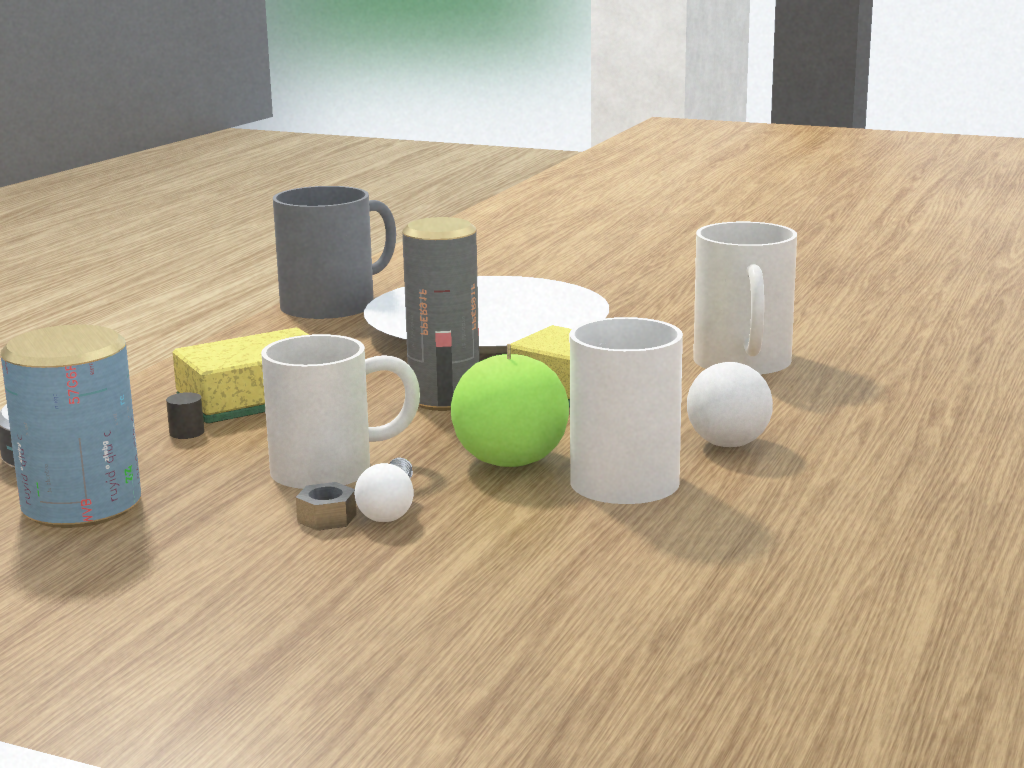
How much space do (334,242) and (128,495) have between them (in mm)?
431

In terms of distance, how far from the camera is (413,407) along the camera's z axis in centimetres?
104.8

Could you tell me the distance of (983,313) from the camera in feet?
4.452

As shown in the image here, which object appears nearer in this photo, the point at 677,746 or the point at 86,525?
the point at 677,746

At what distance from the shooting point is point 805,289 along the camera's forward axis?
1.437 m

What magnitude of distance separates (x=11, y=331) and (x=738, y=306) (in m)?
3.037

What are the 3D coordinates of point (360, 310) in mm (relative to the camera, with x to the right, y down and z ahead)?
(-134, -65, 1387)

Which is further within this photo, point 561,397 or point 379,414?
point 379,414

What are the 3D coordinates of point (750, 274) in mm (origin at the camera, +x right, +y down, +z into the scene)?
(177, -81, 1168)

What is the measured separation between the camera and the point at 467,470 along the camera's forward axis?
3.416ft

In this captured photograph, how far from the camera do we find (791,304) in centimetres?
121.6

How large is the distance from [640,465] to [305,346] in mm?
241

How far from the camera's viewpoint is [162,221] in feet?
16.332

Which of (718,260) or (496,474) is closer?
(496,474)

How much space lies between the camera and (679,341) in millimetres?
971

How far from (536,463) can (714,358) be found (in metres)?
0.232

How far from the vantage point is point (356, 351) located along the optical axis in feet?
3.395
